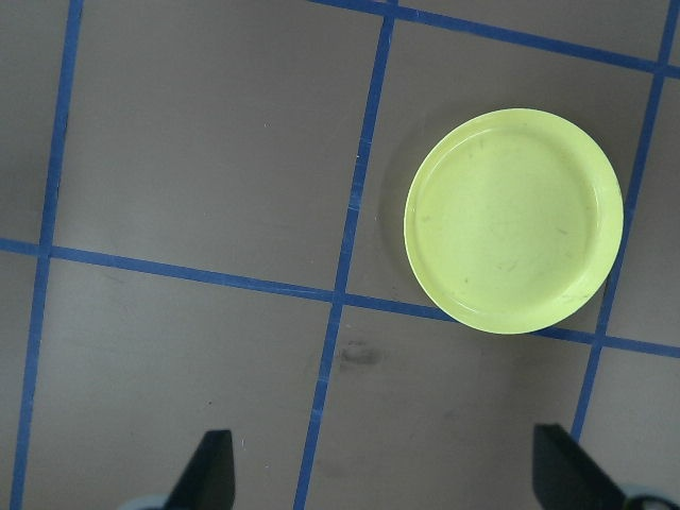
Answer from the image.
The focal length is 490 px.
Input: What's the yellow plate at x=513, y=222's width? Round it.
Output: 19cm
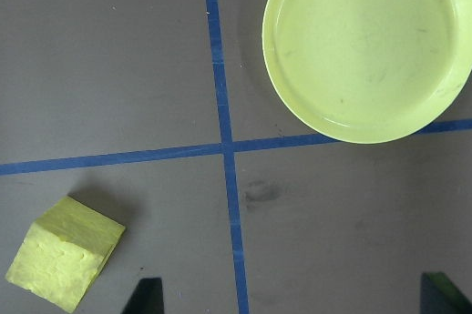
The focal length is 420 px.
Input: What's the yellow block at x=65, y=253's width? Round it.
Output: 6cm
